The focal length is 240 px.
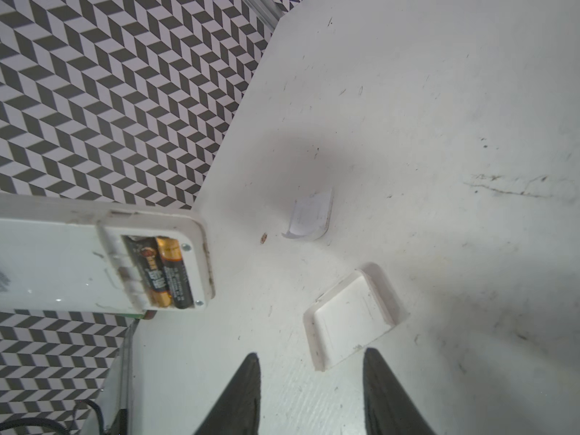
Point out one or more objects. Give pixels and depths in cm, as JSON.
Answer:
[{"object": "black gold-ended batteries", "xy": [169, 270], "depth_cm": 11.5}]

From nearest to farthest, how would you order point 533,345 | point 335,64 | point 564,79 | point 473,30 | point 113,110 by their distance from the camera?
1. point 533,345
2. point 564,79
3. point 473,30
4. point 335,64
5. point 113,110

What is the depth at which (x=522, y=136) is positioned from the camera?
0.361ft

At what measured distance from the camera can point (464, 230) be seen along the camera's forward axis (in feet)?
0.373

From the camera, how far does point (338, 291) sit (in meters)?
0.157

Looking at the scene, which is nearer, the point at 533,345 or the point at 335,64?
the point at 533,345

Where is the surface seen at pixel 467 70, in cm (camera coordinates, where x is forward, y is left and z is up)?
(14.5, -10.8, 8.3)

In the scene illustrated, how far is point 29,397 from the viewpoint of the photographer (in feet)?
1.677

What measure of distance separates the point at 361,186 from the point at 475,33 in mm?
111

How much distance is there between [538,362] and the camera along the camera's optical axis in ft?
0.263

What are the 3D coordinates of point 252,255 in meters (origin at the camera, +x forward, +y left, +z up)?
(0.256, 0.038, -0.039)

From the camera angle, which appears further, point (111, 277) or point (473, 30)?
point (473, 30)

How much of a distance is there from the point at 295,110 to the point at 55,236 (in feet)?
0.857

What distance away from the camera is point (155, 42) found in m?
0.486

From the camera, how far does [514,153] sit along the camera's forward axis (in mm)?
110

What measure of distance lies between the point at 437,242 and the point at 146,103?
1.850ft

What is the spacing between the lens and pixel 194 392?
24.8 centimetres

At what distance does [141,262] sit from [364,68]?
0.765 ft
